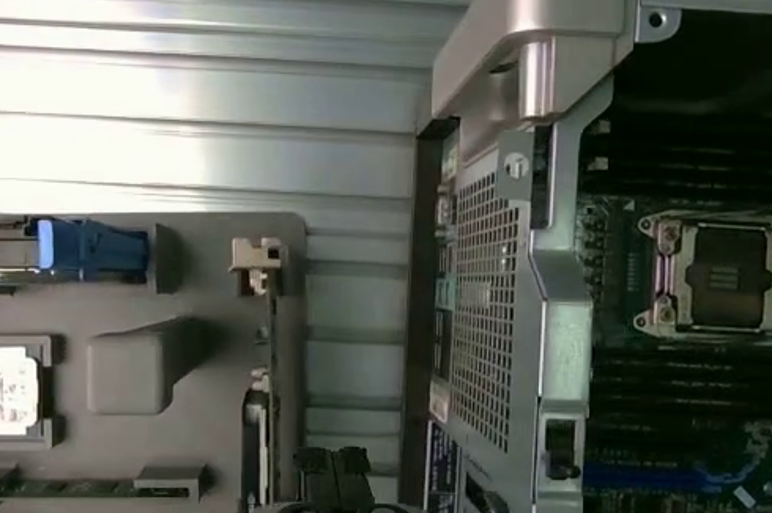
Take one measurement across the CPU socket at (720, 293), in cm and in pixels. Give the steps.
Physical size ~ 7.3 cm
Edges: (719, 341), (724, 215)
Size in the image = sqrt((724 - 719)**2 + (341 - 215)**2) = 126 px
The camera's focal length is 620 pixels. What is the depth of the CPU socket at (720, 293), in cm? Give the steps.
Depth = focal length * physical size / size in the image = 620 * 7.3 / 126 = 35.9 cm
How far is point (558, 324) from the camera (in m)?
0.203
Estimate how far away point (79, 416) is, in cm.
35.7
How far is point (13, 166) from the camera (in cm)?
36.6
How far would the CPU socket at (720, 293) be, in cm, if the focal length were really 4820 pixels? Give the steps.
Depth = focal length * physical size / size in the image = 4820 * 7.3 / 126 = 279.3 cm
